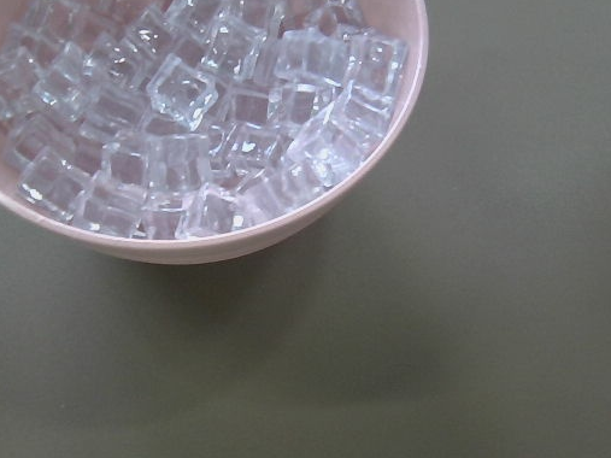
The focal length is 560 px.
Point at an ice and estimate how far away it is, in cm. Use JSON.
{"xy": [182, 92], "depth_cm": 25.9}
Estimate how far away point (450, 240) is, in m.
0.30
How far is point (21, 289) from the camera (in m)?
0.28
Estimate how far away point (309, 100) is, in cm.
25.0
